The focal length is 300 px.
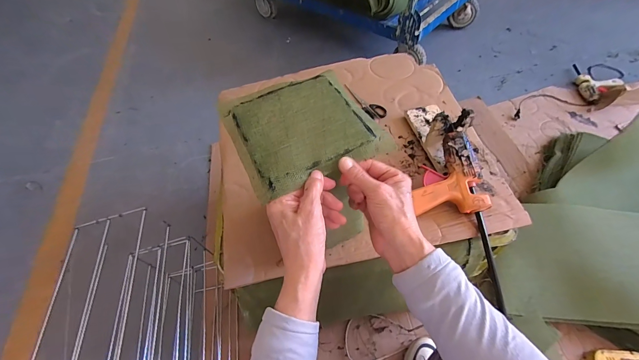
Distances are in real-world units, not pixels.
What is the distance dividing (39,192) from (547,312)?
1628 millimetres

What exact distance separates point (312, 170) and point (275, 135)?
68 millimetres

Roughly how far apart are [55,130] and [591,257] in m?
1.913

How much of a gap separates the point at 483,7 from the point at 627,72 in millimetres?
701

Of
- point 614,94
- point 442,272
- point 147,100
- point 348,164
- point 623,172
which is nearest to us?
point 442,272

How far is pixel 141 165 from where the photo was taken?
1.128 m

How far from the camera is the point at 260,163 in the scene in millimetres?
342

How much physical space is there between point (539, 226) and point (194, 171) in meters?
1.106

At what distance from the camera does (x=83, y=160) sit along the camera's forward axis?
118.5cm

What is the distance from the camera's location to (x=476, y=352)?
25.7 cm

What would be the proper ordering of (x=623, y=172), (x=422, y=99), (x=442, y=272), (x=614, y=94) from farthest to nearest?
(x=614, y=94), (x=623, y=172), (x=422, y=99), (x=442, y=272)

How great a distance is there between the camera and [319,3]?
1335 mm

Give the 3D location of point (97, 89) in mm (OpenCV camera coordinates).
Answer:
(-1071, -436, 1442)

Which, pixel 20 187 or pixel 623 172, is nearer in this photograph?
pixel 623 172

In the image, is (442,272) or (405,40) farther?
(405,40)

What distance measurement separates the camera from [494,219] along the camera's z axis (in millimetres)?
534

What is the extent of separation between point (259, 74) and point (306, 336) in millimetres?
1385

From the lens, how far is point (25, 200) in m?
1.075

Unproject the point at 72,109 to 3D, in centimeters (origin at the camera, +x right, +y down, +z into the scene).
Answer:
(-110.1, -31.4, 133.1)

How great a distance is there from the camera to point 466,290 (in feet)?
0.910

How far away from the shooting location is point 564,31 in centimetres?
144.1

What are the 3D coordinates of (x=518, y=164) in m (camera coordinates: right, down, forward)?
(0.663, -0.050, 0.998)

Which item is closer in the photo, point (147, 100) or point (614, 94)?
point (614, 94)
